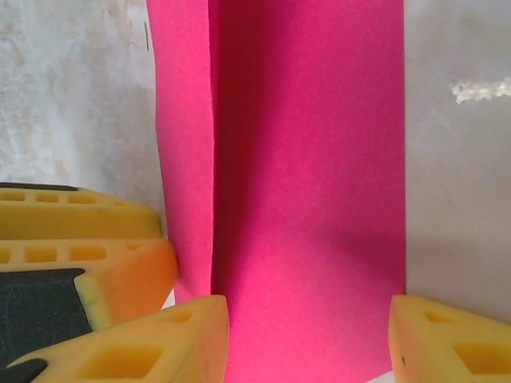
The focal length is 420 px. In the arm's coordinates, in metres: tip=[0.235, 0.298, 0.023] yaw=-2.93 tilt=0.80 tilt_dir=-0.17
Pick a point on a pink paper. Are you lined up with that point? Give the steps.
Pink paper: at (310, 223)
Where the gripper would land if lowered vertically: (343, 295)
Offset right in the image ~ -0.010 m
Offset up in the image ~ 0.015 m
Image right, in the arm's axes = (cos(yaw), sin(yaw)) = (cos(-2.93), sin(-2.93)) = (-0.978, -0.210)
Image up, in the arm's axes = (-sin(yaw), cos(yaw)) = (0.210, -0.978)
Move = offset right * image right + offset up * image up = -0.010 * (-0.978, -0.210) + 0.015 * (0.210, -0.978) = (0.013, -0.013) m
Target = tip + move = (0.235, 0.298) + (0.013, -0.013) = (0.248, 0.285) m
Distance to move = sqrt(0.013**2 + (-0.013)**2) = 0.018 m
Lined up (within 0.02 m)? 0.018 < 0.02, so yes
